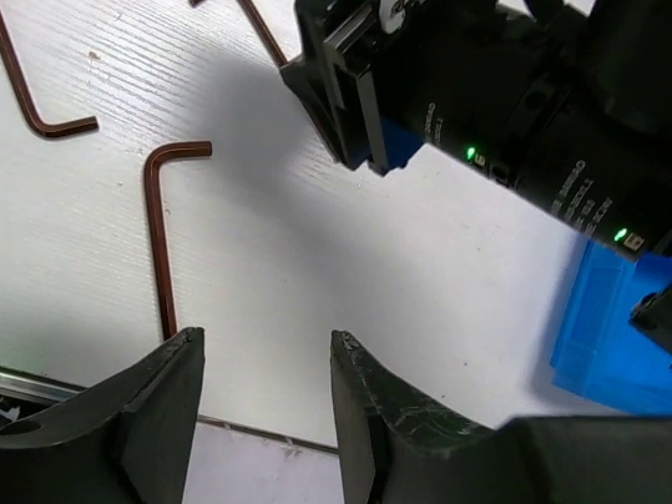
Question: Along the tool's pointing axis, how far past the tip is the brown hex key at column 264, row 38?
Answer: 25.6 cm.

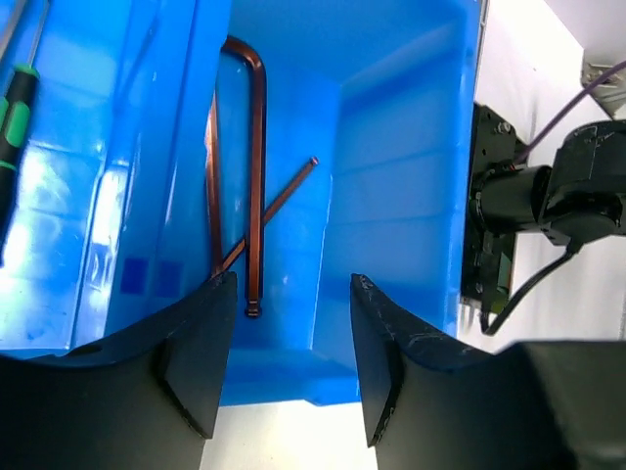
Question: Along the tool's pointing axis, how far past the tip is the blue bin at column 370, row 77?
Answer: 18.0 cm.

